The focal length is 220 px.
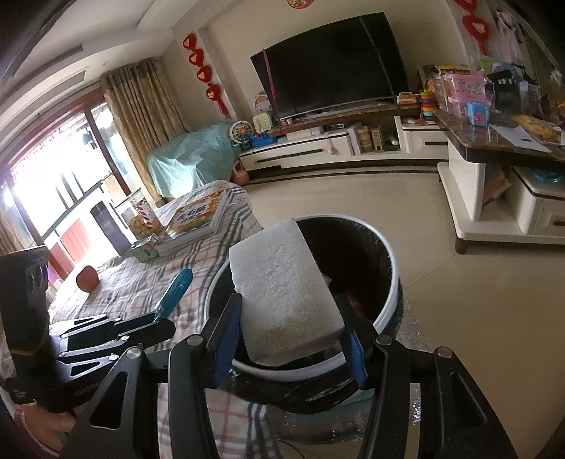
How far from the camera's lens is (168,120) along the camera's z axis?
2168mm

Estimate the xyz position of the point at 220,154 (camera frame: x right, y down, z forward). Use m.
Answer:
(-0.633, -0.850, 1.885)

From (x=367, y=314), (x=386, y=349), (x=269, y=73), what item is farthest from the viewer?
(x=269, y=73)

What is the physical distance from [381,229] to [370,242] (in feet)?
2.711

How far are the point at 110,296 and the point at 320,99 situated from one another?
176.4 cm

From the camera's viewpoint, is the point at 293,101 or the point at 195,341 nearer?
the point at 195,341

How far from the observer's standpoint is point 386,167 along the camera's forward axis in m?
1.384

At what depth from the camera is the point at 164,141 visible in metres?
2.194

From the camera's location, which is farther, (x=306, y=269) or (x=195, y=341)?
(x=306, y=269)

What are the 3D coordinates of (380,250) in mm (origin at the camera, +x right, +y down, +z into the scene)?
(93, 7, 202)

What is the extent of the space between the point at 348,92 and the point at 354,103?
0.097m

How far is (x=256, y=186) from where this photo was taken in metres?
2.012

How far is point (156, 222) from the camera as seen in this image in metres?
0.550

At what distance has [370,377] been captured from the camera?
61mm

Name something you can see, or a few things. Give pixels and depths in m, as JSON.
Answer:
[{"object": "bin", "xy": [387, 311], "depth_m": 0.139}, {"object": "white rectangular foam block", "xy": [283, 290], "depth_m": 0.104}]

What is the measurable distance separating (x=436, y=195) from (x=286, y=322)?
1.250m

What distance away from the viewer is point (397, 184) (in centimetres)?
120.7

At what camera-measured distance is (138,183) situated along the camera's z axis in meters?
2.127
